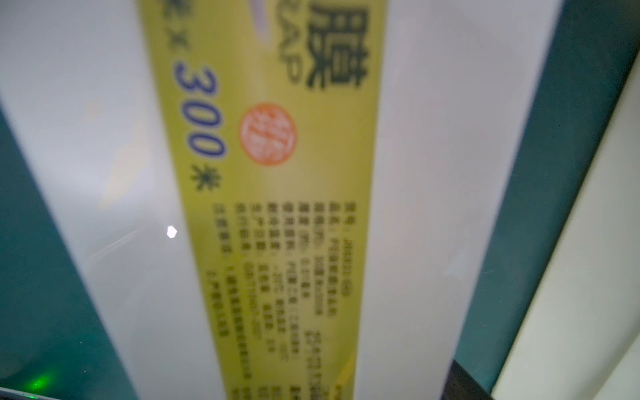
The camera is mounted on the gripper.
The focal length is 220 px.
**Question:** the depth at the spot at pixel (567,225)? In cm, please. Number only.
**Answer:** 13.4

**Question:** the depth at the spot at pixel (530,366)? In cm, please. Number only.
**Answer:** 16.0

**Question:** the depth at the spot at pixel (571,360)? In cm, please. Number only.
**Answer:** 13.4

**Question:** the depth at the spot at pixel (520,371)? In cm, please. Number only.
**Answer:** 17.0

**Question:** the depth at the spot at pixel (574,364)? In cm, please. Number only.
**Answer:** 13.2

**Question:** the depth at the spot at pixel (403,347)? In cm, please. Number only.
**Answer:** 7.4

